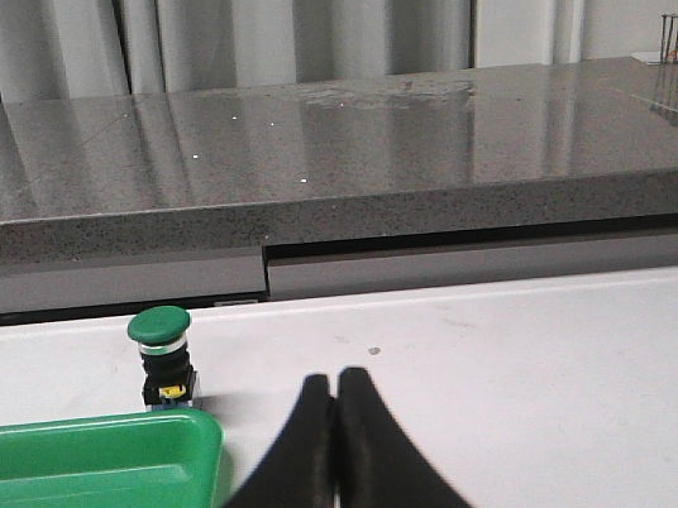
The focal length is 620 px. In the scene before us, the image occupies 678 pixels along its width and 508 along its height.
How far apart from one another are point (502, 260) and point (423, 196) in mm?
107

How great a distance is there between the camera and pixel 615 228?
57.2 cm

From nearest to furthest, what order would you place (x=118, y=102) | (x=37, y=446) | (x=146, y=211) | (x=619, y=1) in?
(x=37, y=446)
(x=146, y=211)
(x=118, y=102)
(x=619, y=1)

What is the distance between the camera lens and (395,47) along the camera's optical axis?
3.696 feet

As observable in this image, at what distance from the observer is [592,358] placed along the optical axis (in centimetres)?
46.0

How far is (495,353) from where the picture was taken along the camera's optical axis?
1.547 ft

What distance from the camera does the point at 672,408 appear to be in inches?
15.97

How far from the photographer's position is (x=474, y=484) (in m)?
0.356

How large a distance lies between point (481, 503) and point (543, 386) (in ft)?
0.391

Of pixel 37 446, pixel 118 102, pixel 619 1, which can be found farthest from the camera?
pixel 619 1

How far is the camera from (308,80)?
3.747ft

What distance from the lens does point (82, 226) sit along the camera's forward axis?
1.681 feet

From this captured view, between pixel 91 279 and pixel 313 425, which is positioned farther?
pixel 91 279

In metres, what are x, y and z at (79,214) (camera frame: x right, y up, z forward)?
(-0.215, 0.033, 0.515)

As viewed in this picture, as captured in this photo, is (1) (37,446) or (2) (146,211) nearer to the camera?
(1) (37,446)

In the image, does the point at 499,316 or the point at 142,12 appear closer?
the point at 499,316

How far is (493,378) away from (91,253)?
0.338m

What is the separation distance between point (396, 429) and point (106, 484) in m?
0.333

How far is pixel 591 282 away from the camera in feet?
1.846

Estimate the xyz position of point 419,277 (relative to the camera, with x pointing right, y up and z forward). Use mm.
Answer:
(73, -21, 571)

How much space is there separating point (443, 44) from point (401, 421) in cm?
88.6

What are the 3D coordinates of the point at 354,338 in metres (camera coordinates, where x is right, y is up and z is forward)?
(0.013, -0.068, 0.501)

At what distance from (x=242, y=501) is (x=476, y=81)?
1019mm
